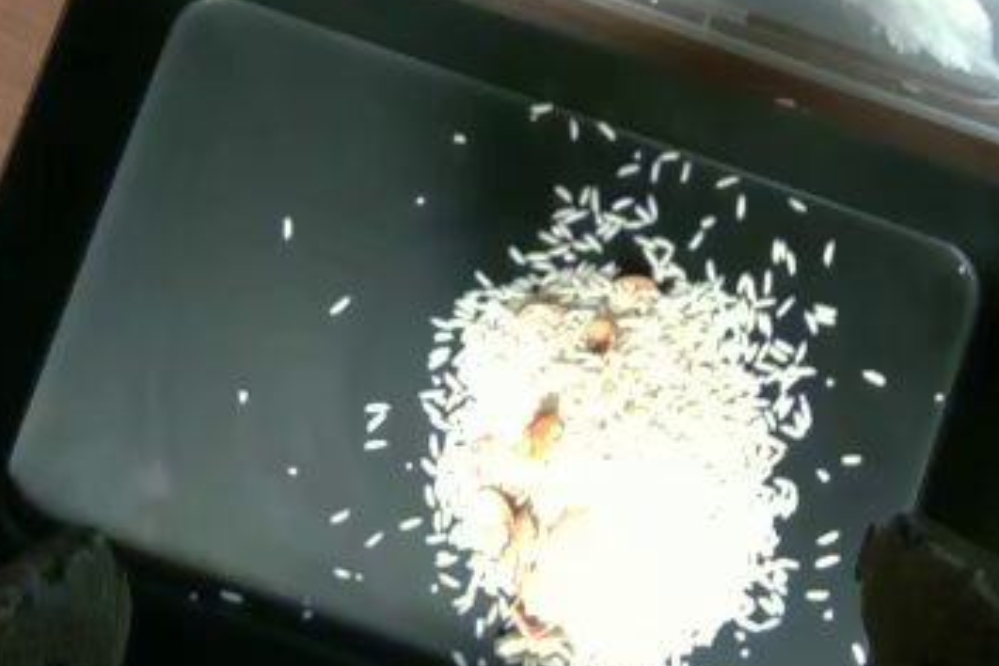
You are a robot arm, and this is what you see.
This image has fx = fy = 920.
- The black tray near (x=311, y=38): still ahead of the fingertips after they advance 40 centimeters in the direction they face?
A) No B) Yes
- A)
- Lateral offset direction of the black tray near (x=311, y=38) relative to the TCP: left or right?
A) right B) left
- B)
